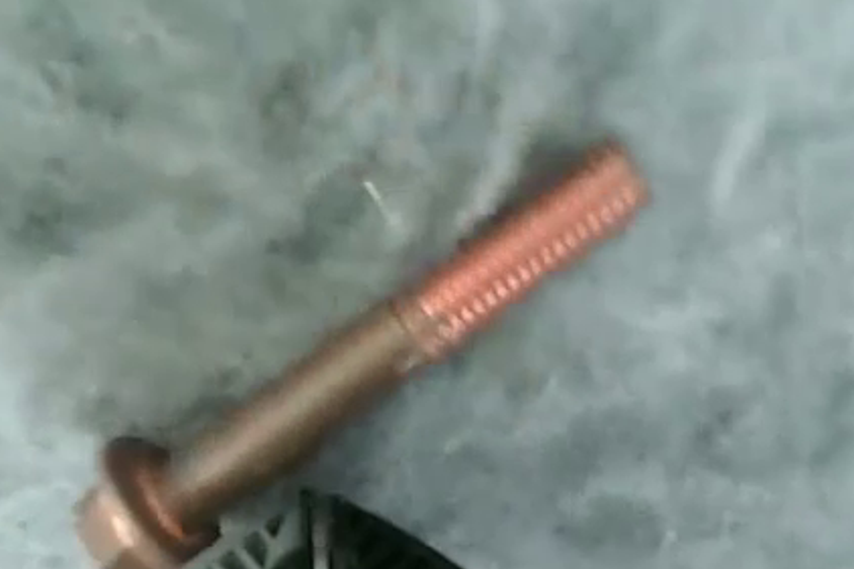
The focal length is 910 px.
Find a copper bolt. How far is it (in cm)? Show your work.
Pixel: (379, 351)
Edges: (90, 547), (615, 144)
Size in pixels = sqrt((615 - 90)**2 + (547 - 144)**2) = 662 px
Physical size ~ 7.4 cm
Depth = focal length * physical size / size in pixels = 910 * 7.4 / 662 = 10.2 cm
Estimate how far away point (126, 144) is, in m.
0.094
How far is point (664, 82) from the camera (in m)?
0.090
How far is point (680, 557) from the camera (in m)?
0.119
